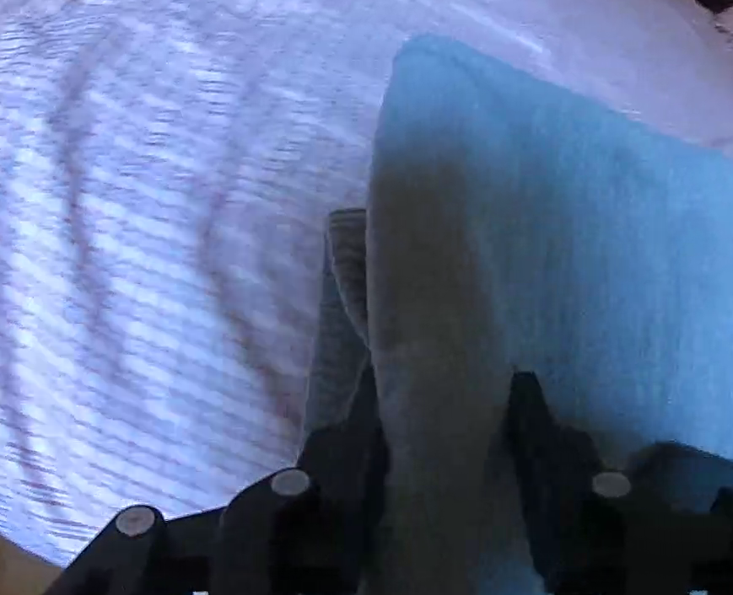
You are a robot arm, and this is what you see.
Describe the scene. A black gripper reaches in from the bottom of the view around a folded piece of blue-grey fabric. The fabric lies over a pale, wrinkled cloth surface with a lilac tint. Part of the scene is in shadow.
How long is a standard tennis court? A standard tennis court is about 23.77 metres long.
how far is it pixel 164,76 to the bed @ 87,115
Give it in m. A rough figure will do. About 0.04 metres.
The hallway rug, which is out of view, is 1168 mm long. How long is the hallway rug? 1168 mm
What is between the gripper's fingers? A piece of folded fabric is between the gripper's fingers.
What distance is pixel 107,538 from the camera at (m)? A rough figure will do. About 0.07 metres.
is the bed @ 87,115 nearer to camera compared to pixel 560,40
Answer yes or no. Yes.
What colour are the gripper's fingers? Black
